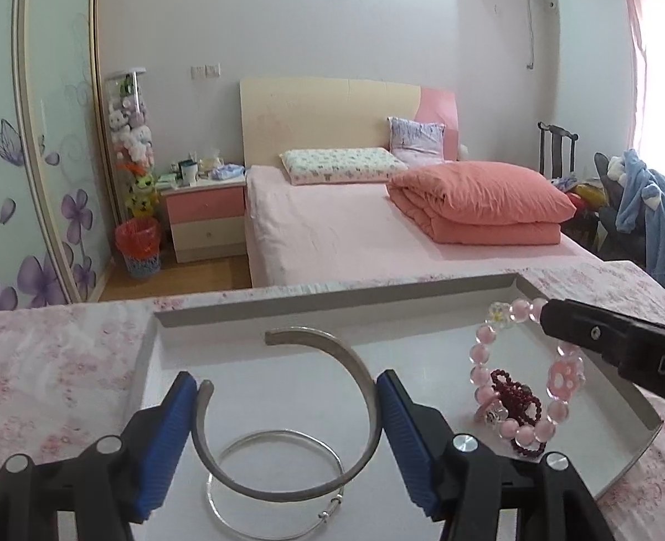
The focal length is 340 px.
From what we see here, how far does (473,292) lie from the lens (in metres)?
0.292

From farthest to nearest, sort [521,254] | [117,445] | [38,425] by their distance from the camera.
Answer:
[521,254], [38,425], [117,445]

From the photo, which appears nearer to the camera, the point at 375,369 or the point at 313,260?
the point at 375,369

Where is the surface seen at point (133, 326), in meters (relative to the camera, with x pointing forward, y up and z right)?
(0.254, -0.047, -0.170)

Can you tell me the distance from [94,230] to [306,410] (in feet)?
6.223

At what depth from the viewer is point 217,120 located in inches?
73.10

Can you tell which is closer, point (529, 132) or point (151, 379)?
point (151, 379)

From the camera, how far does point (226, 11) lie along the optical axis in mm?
1544

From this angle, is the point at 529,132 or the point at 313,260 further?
the point at 529,132

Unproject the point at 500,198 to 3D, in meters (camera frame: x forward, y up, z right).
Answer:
(1.116, 0.267, 0.616)

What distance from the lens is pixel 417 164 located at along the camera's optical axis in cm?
195.8

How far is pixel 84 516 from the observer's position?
3.8 centimetres

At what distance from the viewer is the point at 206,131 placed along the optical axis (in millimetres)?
1868

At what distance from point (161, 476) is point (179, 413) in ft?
0.082

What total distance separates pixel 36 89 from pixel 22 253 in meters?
0.716

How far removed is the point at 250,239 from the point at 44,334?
130.4cm

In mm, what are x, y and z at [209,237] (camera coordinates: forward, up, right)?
(1835, 194, -691)

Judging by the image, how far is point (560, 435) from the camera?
0.173 m

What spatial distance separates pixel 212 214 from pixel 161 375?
5.600 feet

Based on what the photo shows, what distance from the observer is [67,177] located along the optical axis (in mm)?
1219

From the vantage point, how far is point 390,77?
2.012 m

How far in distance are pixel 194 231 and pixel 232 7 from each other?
1.429 m

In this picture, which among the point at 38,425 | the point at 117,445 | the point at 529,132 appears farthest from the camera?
the point at 529,132
